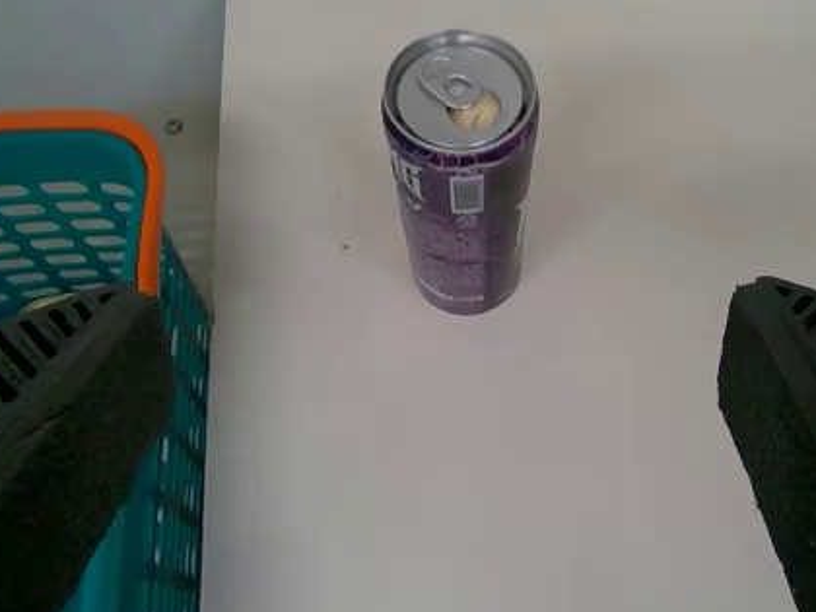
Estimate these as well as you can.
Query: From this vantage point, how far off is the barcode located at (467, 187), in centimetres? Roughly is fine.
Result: Its depth is about 28 centimetres.
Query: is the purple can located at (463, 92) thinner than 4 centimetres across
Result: no
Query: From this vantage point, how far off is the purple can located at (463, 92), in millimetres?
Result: I'd estimate 269 millimetres.
